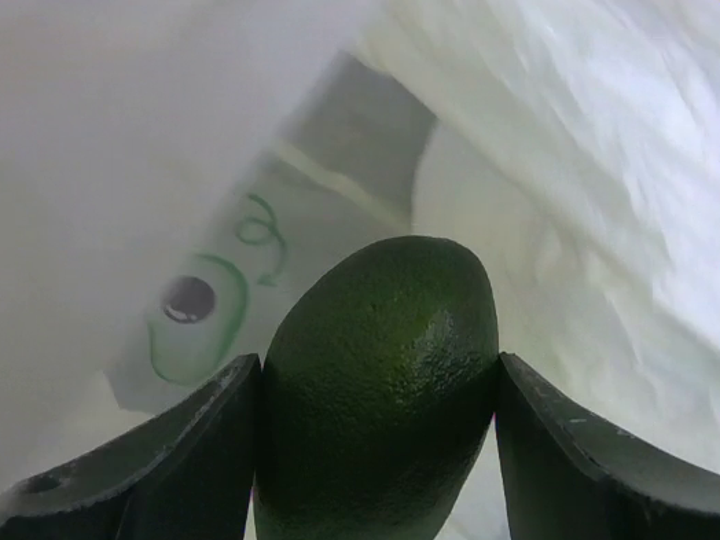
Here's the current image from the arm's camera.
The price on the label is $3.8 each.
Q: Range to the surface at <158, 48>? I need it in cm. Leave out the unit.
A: 27.3
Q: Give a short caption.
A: Gripper holding a dark green fruit-like object
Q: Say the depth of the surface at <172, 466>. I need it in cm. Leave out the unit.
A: 8.5
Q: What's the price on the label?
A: The price on the label is $3.8 each.
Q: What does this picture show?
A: A dark green, avocado-like object is held between two dark gripper fingers, with pale, crinkled material and a green drawing behind it.
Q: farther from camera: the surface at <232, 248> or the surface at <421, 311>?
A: surface at <232, 248>
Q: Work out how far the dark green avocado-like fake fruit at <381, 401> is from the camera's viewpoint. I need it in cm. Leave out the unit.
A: 12.1
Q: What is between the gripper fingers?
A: A dark green, avocado-like object is between the gripper fingers.
